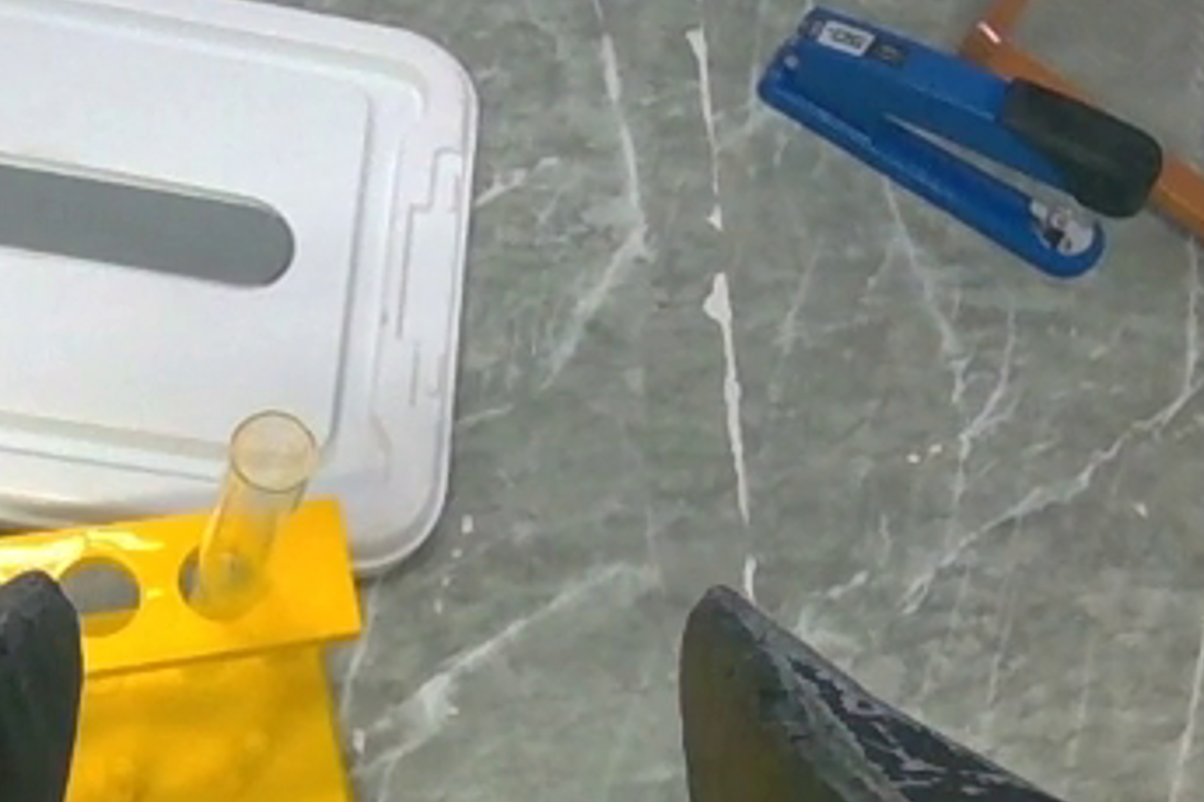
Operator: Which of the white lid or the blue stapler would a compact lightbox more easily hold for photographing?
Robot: The blue stapler
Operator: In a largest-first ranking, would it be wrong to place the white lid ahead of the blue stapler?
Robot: No
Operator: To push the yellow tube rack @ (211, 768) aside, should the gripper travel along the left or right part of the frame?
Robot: Left
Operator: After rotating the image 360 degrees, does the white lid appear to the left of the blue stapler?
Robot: Yes
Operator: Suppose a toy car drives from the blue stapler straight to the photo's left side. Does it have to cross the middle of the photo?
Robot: Yes
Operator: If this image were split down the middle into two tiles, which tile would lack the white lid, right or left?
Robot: Right
